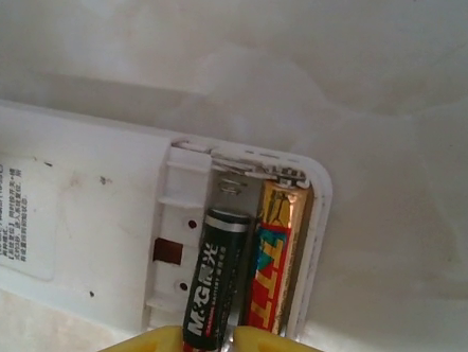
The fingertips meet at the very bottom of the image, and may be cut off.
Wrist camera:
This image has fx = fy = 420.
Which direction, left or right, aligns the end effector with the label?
Going by the photo, left.
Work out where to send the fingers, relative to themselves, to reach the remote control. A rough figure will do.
Estimate: 3 centimetres left, 3 centimetres up and 2 centimetres forward.
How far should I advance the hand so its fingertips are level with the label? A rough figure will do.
About 3 centimetres.
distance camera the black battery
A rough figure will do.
Around 9 centimetres.
